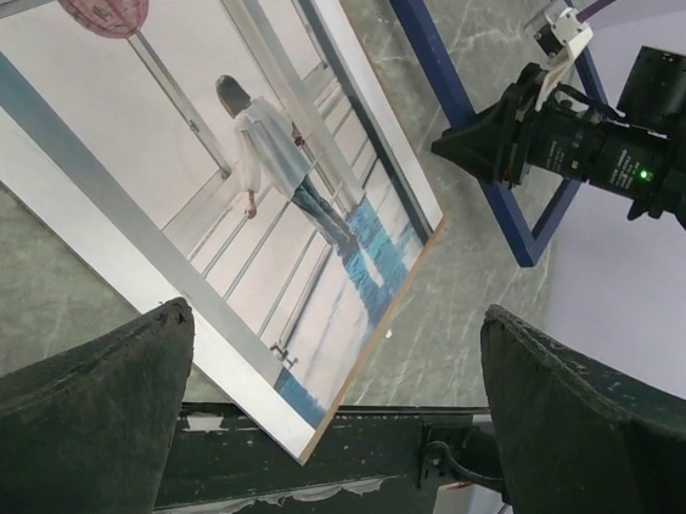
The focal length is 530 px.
Input: Distance of the surface at [524, 361] from the lens in centimetres? Just the number.
Output: 10.8
Input: Distance from camera to the surface at [225, 340] minus distance to the surface at [554, 384]: what is it in centimetres? Just the number.
Output: 28.7
Input: Looking at this photo, would you say the surface at [384, 480] is nearer to the camera than the surface at [256, 54]?
Output: Nope
Input: Range to the surface at [612, 47] in centimetres? Just the number.
Output: 92.8
Input: Range to the surface at [436, 441] in centimetres? Just the number.
Output: 59.1
